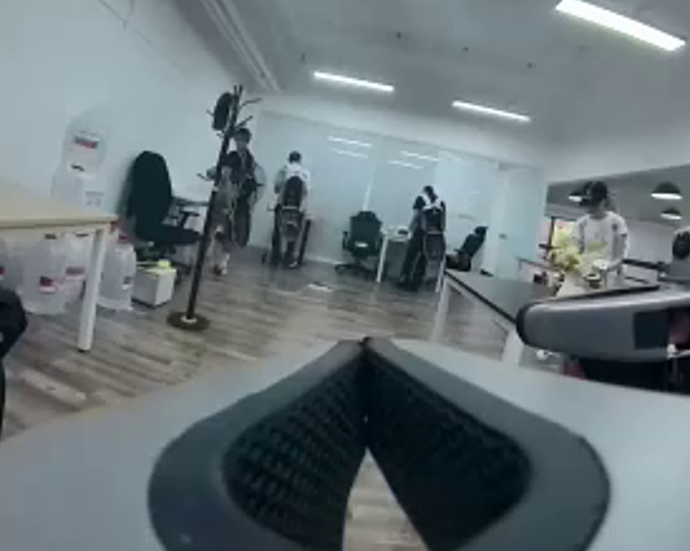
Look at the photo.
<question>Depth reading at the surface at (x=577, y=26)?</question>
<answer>10.8 feet</answer>
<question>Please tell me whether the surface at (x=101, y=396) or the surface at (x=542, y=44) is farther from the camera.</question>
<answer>The surface at (x=542, y=44)</answer>
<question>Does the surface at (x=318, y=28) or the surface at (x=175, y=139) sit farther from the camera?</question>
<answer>The surface at (x=318, y=28)</answer>
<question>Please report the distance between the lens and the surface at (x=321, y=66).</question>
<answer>17.8 feet</answer>
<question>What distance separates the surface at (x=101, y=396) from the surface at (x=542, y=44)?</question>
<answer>18.2 feet</answer>
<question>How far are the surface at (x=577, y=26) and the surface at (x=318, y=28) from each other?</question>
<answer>12.0 feet</answer>
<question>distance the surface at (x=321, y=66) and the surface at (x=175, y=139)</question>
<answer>9.3 feet</answer>
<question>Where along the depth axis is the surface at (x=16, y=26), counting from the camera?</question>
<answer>4.9 feet</answer>
